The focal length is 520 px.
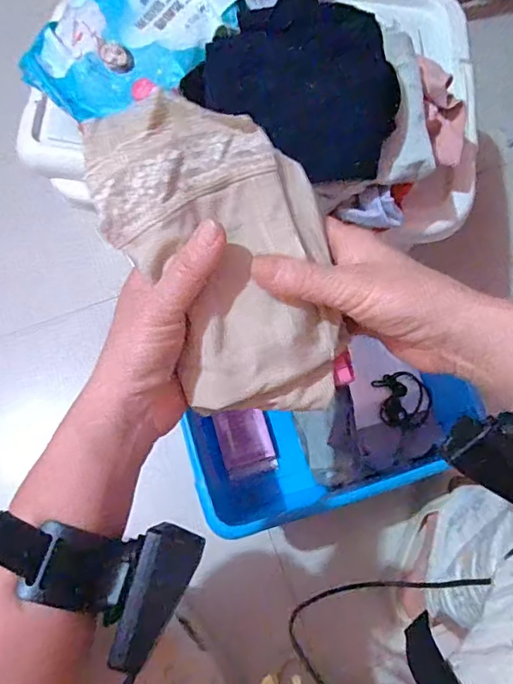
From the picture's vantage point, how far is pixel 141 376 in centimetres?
27.3

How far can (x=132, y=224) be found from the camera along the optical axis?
0.934 ft

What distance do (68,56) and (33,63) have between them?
3.2 centimetres

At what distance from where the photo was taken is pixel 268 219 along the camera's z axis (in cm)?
29.8

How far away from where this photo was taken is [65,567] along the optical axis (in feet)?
0.821

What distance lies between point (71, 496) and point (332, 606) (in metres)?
0.526

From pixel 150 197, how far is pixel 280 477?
51.3 centimetres

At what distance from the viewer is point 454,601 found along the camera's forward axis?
53.5 cm

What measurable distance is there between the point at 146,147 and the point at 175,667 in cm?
33.5

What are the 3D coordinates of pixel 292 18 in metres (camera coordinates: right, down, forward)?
(0.029, -0.261, 0.418)

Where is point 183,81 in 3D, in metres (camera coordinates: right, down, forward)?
(-0.063, -0.223, 0.443)

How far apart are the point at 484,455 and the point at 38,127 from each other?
0.503 metres

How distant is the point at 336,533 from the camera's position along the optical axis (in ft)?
2.305

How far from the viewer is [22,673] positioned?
0.805ft

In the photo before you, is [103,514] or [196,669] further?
[196,669]

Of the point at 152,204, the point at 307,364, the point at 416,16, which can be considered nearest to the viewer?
the point at 152,204

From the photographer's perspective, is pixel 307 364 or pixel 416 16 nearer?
pixel 307 364

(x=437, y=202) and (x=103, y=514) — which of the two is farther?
(x=437, y=202)

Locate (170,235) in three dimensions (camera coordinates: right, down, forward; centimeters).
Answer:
(-4.7, -5.8, 28.3)

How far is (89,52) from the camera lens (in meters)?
0.444

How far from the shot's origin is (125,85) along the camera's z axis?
44.3 centimetres

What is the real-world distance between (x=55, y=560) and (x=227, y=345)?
0.141 metres

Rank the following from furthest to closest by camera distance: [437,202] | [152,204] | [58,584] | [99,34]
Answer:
[437,202]
[99,34]
[152,204]
[58,584]
